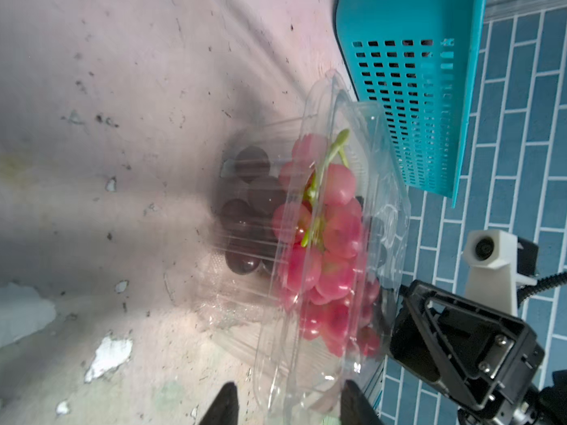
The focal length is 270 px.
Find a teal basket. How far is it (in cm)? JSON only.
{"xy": [408, 15], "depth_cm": 18.8}
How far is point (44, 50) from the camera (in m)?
0.08
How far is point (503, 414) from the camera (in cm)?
16.7
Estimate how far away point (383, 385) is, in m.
0.68
